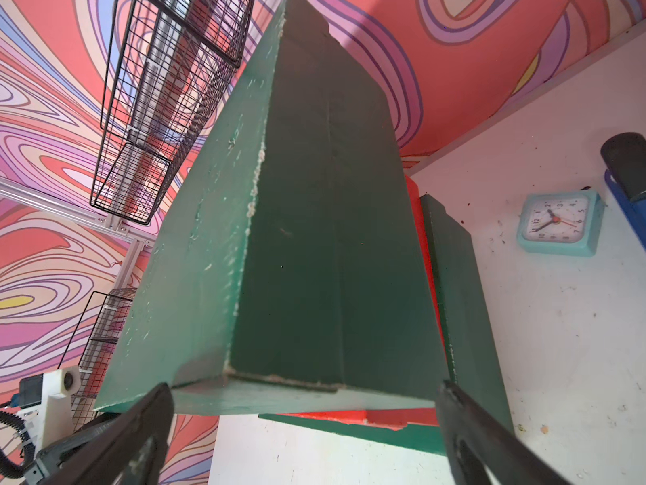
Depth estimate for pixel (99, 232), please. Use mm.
~776 mm.
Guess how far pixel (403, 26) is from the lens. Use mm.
~372 mm.
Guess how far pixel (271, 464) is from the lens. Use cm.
~54 cm.
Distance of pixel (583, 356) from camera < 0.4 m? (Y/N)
Y.
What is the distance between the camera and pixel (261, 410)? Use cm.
~15 cm.
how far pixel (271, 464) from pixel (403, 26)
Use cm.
~74 cm.
